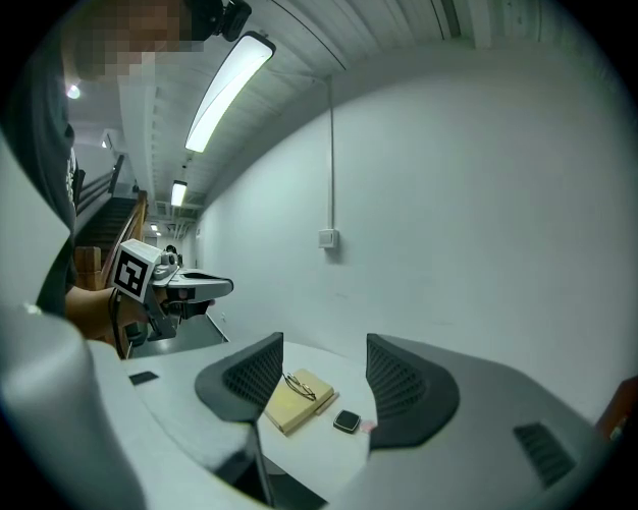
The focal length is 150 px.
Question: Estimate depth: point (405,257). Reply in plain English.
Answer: 54.3 centimetres, roughly.

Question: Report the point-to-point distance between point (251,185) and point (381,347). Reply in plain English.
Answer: It's about 164.0 centimetres.

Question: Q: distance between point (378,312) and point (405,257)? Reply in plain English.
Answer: About 25.2 centimetres, straight-line.

